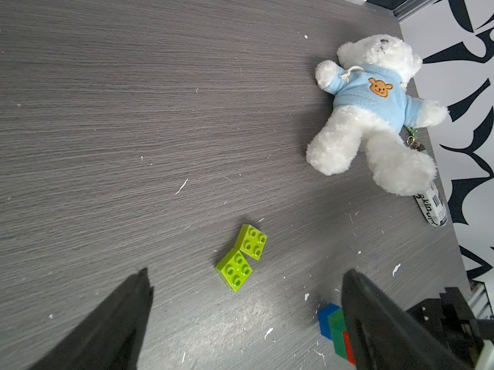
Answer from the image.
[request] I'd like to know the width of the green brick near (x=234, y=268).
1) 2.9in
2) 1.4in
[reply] 2
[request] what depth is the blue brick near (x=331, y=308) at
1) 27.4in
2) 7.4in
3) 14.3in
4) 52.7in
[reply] 3
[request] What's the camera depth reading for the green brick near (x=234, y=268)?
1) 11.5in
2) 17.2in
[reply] 1
